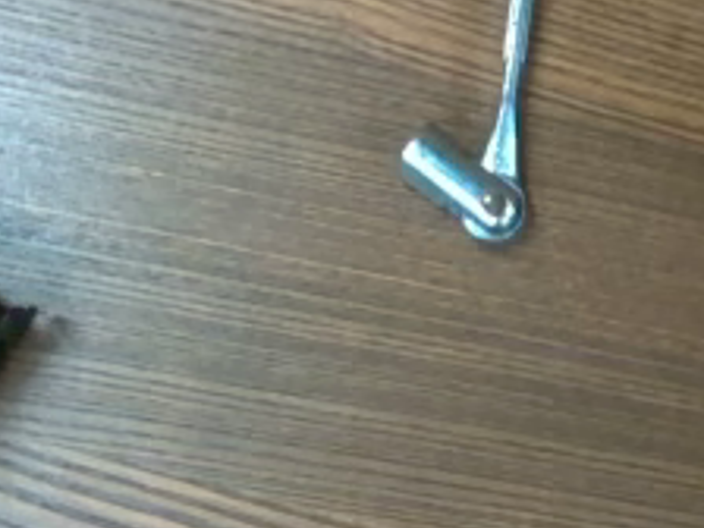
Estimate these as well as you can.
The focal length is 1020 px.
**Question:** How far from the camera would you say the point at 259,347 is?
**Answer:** 270 mm.

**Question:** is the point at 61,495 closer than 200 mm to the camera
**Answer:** No.

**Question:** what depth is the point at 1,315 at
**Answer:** 263 mm.

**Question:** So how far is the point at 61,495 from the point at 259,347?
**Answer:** 63 mm.

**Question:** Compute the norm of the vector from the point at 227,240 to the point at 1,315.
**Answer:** 59 mm.

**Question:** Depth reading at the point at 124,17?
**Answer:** 274 mm.

